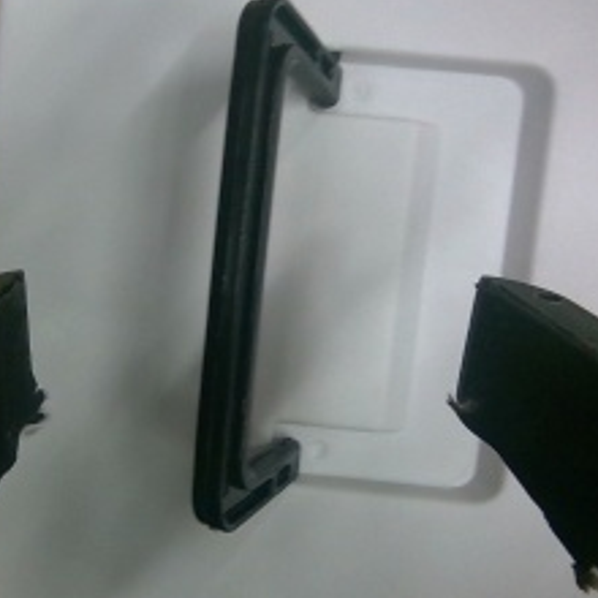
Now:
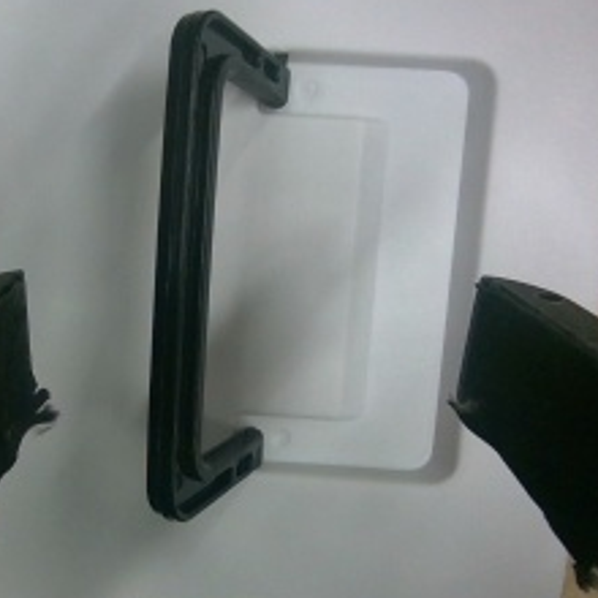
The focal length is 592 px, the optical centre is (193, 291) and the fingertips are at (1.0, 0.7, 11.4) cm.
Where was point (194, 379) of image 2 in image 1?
[246, 379]
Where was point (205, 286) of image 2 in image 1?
[262, 281]
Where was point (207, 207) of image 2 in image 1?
[266, 201]
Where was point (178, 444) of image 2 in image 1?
[227, 450]
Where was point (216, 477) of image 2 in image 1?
[257, 487]
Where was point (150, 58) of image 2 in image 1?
[200, 51]
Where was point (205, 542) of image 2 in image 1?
[234, 556]
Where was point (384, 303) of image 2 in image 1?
[430, 313]
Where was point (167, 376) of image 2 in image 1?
[219, 374]
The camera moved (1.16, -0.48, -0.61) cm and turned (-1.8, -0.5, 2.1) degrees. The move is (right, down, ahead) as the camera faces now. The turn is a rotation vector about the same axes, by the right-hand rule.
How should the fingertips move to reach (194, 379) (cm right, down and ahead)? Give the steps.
Match in image 1: (246, 379)
Lens distortion: small
With the camera's turn undone = (246, 379) rotated by (1.8, 0.5, -2.1) degrees = (254, 358)
Parallax in x = 254 − 194 = 60 px
Pixels from centre = 254 − 193 = 61 px
Depth = (focal length × move right − pixels from centre × move ahead) ÷ parallax = (592 × 1.16 − 61 × (-0.61)) ÷ 60 = (686.72 − (-37.21)) ÷ 60 = 723.93 ÷ 60 = 12.1 cm
Right of the camera = (x − centre x) × depth ÷ focal length = (194 − 193) × 12.1 ÷ 592 = 0.0 cm
Down from the camera = (y − centre y) × depth ÷ focal length = (379 − 291) × 12.1 ÷ 592 = 1.8 cm
Offset = (right, down, depth) − fingertips = (0.0, 1.8, 12.1) − (1.0, 0.7, 11.4) = (-1.0, 1.1, 0.7) cm
Between the fingers? maybe
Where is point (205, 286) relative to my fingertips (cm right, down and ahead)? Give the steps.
Match in image 1: (262, 281)
Lens distortion: small
With the camera's turn undone = (262, 281) rotated by (1.8, 0.5, -2.1) degrees = (267, 260)
Parallax in x = 267 − 205 = 62 px
Pixels from centre = 267 − 193 = 74 px
Depth = (focal length × move right − pixels from centre × move ahead) ÷ parallax = (592 × 1.16 − 74 × (-0.61)) ÷ 62 = (686.72 − (-45.14)) ÷ 62 = 731.86 ÷ 62 = 11.8 cm
Right of the camera = (x − centre x) × depth ÷ focal length = (205 − 193) × 11.8 ÷ 592 = 0.2 cm
Down from the camera = (y − centre y) × depth ÷ focal length = (286 − 291) × 11.8 ÷ 592 = -0.1 cm
Offset = (right, down, depth) − fingertips = (0.2, -0.1, 11.8) − (1.0, 0.7, 11.4) = (-0.8, -0.8, 0.4) cm
Between the fingers? maybe
